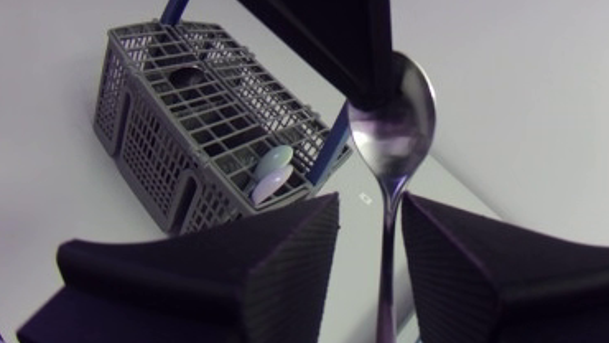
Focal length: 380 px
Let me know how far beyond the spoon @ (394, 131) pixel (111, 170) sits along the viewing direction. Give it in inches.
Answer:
9.0 in
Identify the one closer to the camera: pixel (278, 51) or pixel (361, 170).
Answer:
Pixel (361, 170)
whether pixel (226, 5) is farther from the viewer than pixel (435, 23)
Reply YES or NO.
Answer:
YES
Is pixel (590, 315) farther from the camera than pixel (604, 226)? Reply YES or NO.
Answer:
NO
